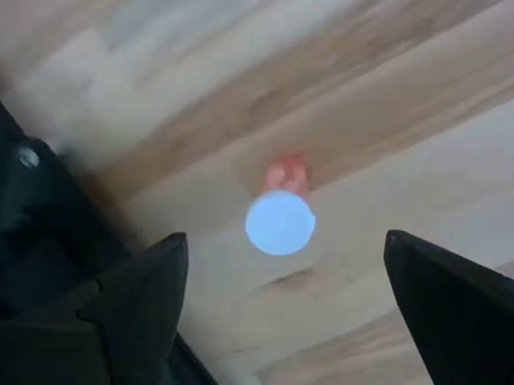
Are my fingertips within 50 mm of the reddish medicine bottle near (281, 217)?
yes
